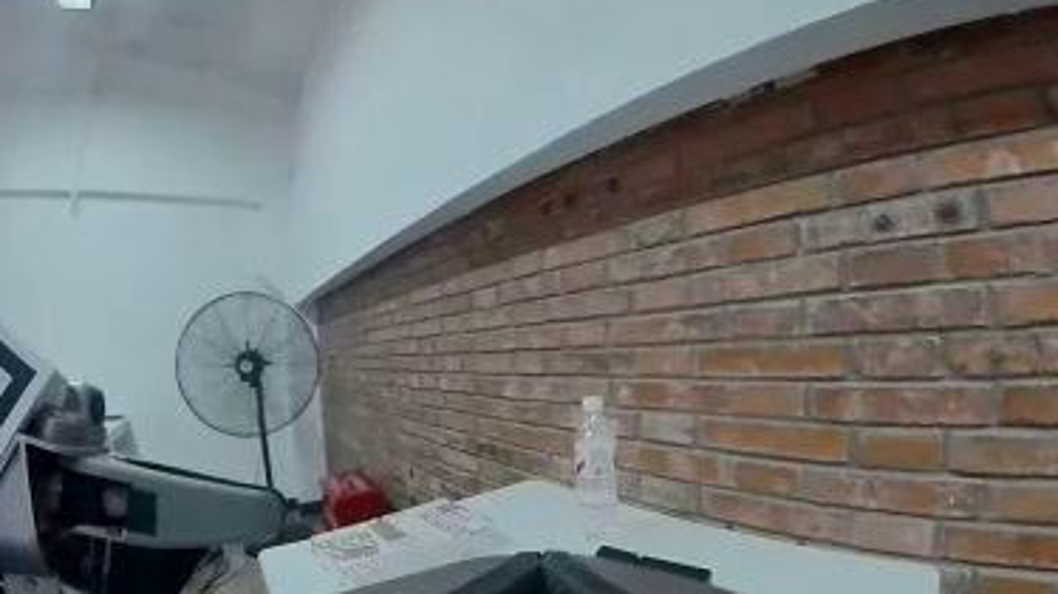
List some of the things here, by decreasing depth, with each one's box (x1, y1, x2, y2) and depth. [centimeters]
1. black standing fan: [175, 291, 320, 489], 210.4 cm
2. red object: [322, 470, 388, 526], 154.5 cm
3. clear plastic bottle: [574, 396, 617, 532], 65.5 cm

